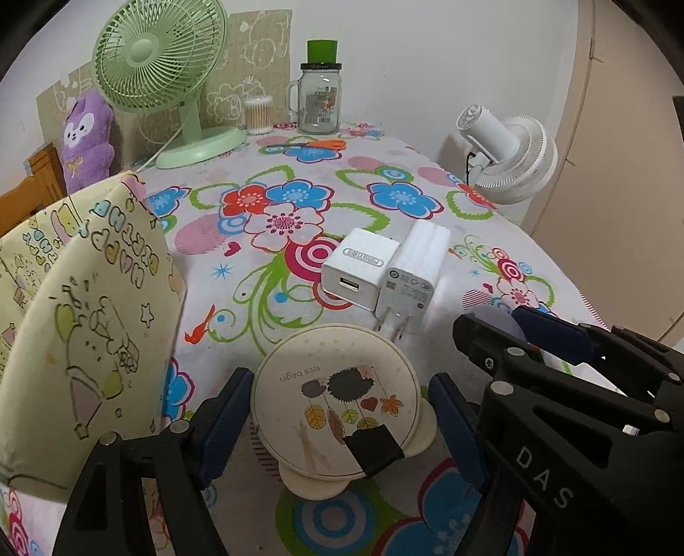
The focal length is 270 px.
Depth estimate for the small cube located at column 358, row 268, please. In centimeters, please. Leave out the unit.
16.2

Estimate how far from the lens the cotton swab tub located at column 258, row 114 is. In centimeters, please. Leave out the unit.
43.2

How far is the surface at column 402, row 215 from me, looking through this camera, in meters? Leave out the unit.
0.254

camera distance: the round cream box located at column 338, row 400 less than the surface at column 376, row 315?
yes

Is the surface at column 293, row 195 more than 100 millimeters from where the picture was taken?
yes

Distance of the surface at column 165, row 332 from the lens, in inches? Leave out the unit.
5.1

